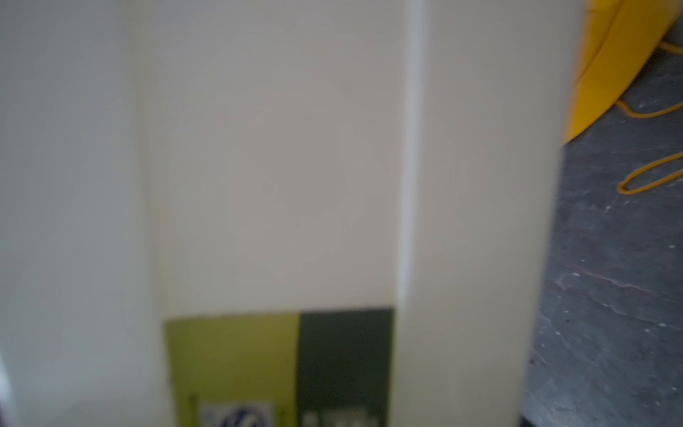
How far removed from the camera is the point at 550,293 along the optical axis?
264 millimetres

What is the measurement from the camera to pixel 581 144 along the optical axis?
28.5 cm

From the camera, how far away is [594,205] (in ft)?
0.835

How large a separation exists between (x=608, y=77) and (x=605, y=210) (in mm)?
144

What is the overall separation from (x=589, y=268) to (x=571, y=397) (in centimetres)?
11.6

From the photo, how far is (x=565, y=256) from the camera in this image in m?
0.263

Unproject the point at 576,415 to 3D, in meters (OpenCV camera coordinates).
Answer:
(0.220, 0.169, 0.215)

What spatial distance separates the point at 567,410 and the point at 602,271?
0.413 ft

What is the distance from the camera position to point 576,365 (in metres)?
0.226

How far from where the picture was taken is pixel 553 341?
0.809 feet

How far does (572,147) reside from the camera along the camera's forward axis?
0.962ft

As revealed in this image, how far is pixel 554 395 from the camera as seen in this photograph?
0.232 metres

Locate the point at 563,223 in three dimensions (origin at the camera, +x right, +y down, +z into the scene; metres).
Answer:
(0.267, 0.011, 0.275)

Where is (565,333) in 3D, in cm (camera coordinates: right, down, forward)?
(23.5, 11.3, 24.0)

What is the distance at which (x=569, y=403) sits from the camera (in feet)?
0.727
